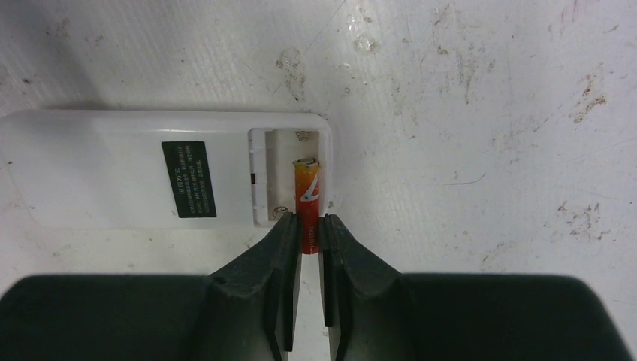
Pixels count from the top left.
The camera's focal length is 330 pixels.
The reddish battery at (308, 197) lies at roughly 0.139 m from the camera.
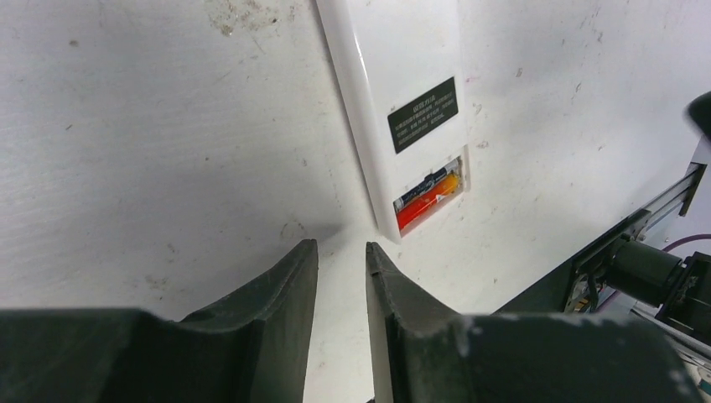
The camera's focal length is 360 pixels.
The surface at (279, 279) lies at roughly 0.099 m from the camera.
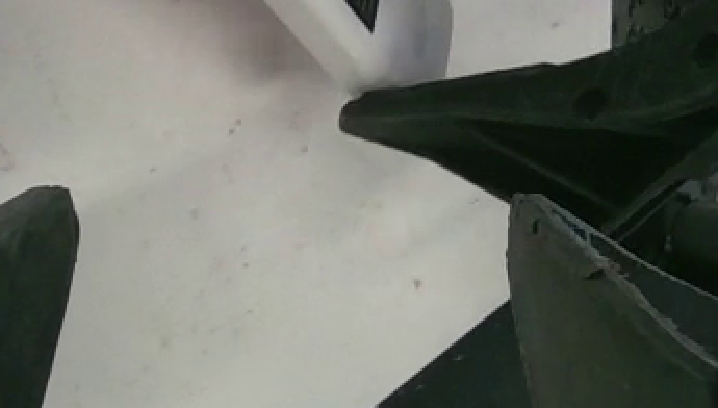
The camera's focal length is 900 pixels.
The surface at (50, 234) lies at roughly 0.139 m from the camera.
